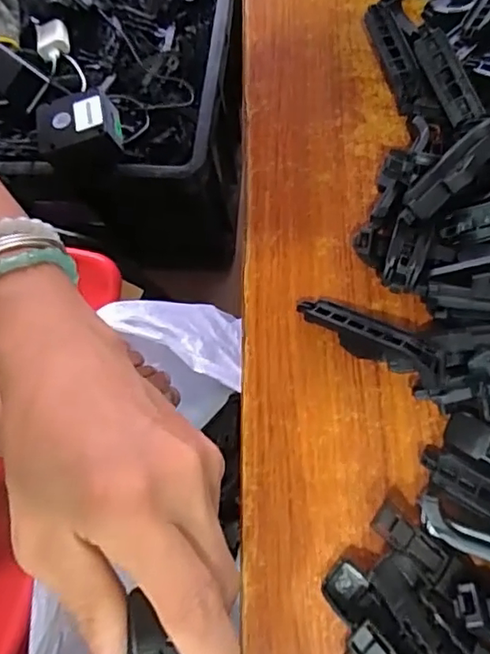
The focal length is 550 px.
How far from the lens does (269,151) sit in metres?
0.301

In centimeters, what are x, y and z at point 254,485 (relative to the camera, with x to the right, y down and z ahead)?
(0.7, 6.7, 25.9)

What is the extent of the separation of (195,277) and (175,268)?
3.4cm

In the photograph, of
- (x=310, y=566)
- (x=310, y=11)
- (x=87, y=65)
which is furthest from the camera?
(x=87, y=65)

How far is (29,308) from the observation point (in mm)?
249

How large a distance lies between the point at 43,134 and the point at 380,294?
0.480 m

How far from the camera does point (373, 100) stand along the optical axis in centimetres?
30.4

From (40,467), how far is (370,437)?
0.447ft

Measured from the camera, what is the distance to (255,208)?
0.965 feet

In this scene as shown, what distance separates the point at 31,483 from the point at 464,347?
179mm

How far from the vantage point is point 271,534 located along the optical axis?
0.254 m

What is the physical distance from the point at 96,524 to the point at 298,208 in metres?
0.174

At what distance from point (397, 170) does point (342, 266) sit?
0.057m

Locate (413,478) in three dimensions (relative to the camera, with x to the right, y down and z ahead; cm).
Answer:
(7.8, 6.6, 25.3)

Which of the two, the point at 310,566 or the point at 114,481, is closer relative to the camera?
the point at 114,481

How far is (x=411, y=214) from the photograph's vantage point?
25.8 centimetres

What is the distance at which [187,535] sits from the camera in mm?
195

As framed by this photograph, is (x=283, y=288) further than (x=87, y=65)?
No

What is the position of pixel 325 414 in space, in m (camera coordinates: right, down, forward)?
(0.040, 0.038, 0.262)

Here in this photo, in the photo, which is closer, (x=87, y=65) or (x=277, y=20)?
(x=277, y=20)

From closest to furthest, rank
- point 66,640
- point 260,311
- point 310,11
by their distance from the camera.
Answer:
1. point 260,311
2. point 310,11
3. point 66,640

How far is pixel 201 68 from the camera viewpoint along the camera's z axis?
699mm

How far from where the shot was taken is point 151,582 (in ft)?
0.615
